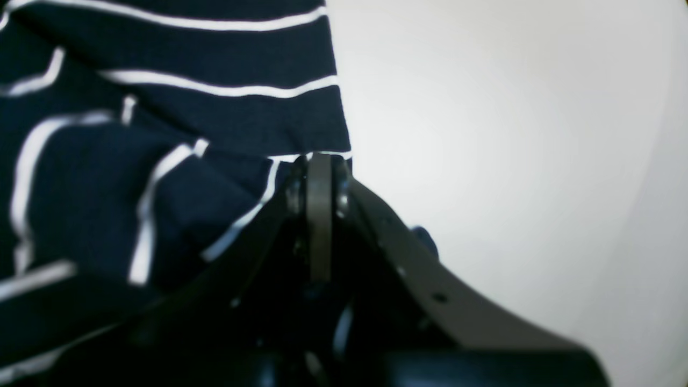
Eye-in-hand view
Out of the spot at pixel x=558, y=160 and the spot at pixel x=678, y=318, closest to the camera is the spot at pixel x=558, y=160.
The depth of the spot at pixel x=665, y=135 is 16.0 cm.
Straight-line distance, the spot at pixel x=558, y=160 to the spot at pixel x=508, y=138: 3.1 cm.
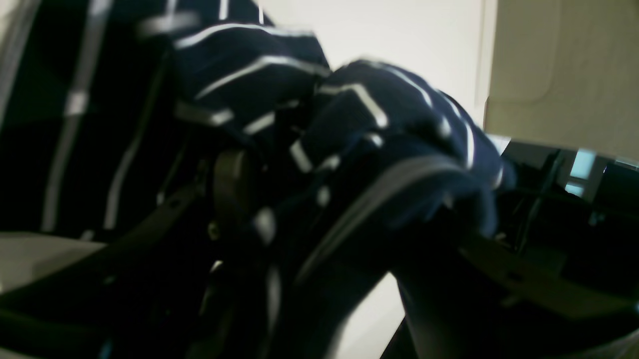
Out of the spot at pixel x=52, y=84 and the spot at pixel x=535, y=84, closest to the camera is the spot at pixel x=52, y=84.
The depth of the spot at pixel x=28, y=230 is 11.7 cm.
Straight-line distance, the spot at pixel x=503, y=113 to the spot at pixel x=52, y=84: 65.3 cm.
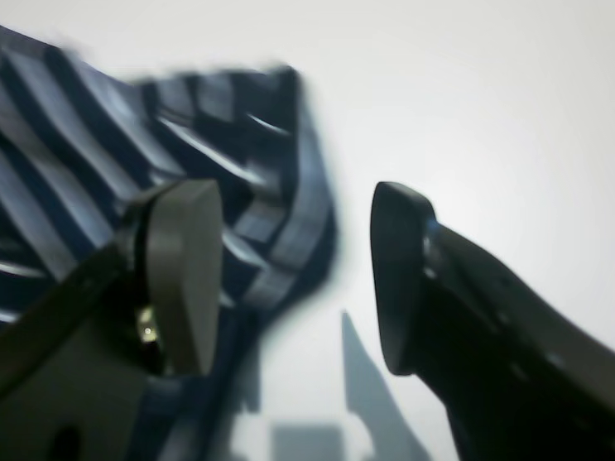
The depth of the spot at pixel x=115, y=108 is 23.3 cm.
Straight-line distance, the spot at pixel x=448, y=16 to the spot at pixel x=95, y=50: 19.3 cm.
